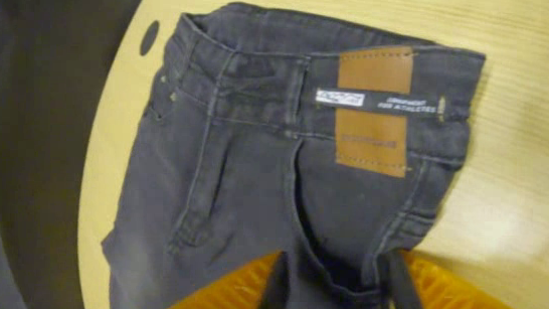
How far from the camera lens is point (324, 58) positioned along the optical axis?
185 millimetres

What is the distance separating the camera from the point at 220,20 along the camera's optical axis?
0.26 metres

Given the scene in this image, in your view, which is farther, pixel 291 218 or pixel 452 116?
pixel 291 218

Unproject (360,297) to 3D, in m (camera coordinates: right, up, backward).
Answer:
(0.041, -0.088, -0.154)

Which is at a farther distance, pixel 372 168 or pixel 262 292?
pixel 372 168

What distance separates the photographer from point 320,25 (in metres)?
0.19

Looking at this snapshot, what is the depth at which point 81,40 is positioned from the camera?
47.6 centimetres

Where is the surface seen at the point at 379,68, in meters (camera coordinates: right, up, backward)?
(0.055, 0.051, -0.158)

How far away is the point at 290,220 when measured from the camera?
0.19 metres

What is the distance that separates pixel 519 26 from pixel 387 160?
0.344 feet

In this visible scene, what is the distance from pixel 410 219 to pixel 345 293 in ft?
0.20

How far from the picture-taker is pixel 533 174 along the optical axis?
109 mm

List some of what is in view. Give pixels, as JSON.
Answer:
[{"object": "black cloth wall", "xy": [28, 57]}]

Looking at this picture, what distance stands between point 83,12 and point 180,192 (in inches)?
17.29

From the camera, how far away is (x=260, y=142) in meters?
0.22

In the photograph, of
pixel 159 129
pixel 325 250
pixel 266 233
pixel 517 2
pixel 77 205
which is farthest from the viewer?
pixel 77 205

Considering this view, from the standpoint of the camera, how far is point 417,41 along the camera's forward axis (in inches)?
5.78

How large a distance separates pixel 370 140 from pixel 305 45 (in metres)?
0.09
